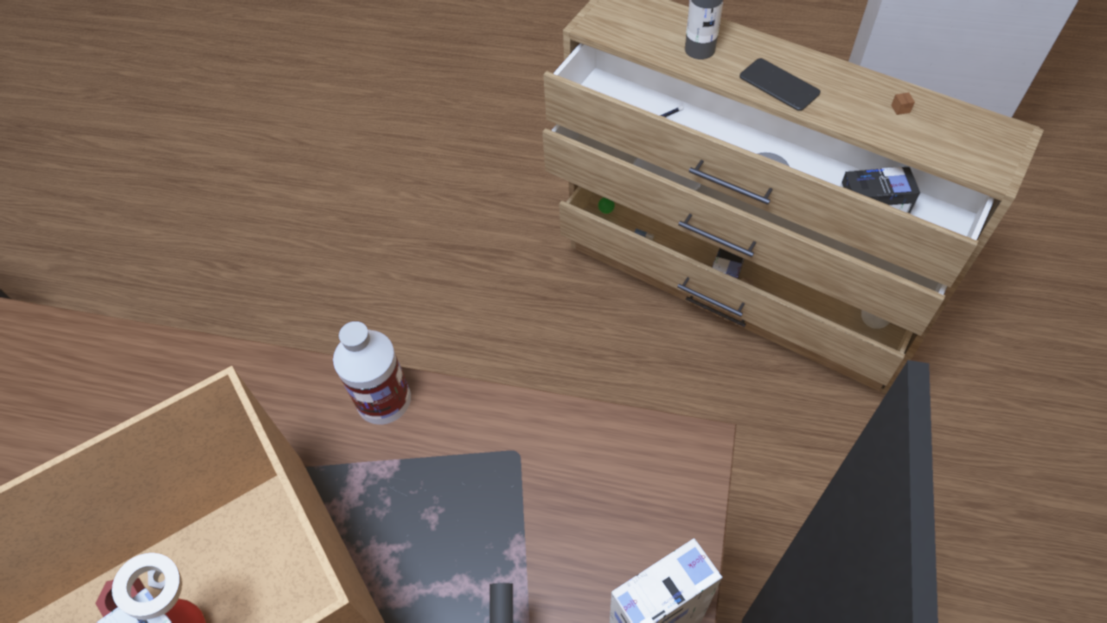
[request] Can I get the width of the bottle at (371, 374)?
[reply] I'd say 6.4 centimeters.
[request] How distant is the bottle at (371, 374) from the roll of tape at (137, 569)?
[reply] Straight line: 28.7 centimeters.
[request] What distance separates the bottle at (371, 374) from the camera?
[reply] Close to 90.0 centimeters.
